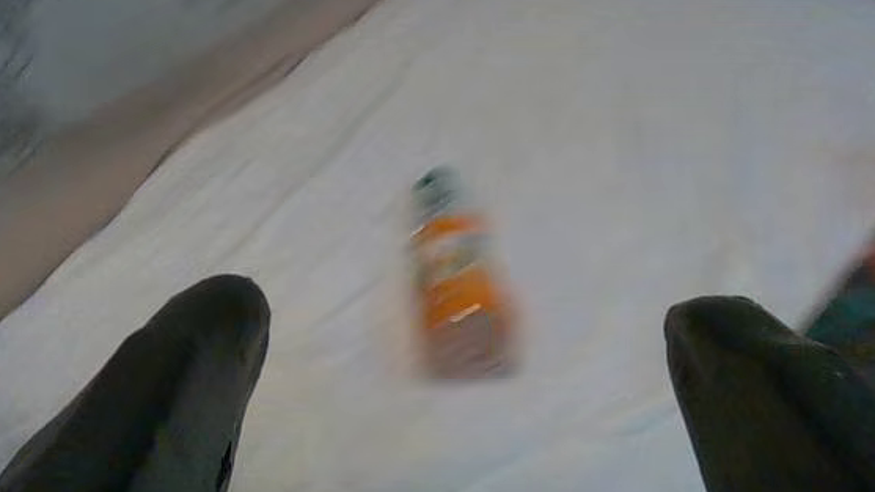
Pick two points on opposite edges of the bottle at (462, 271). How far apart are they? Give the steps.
Real size ≈ 4.9 cm
Opposite edges: (413, 277), (492, 269)
Size in the image = √((492 - 413)² + (277 - 269)²) = 79 px
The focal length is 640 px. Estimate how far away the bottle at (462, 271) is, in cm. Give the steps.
Depth = focal length × real size / size in the image = 640 × 4.9 / 79 = 39.7 cm
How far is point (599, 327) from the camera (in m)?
0.40
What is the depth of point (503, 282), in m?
0.44
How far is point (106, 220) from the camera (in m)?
0.54
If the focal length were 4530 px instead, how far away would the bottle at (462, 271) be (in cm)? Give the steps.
Depth = focal length × real size / size in the image = 4530 × 4.9 / 79 = 281.0 cm
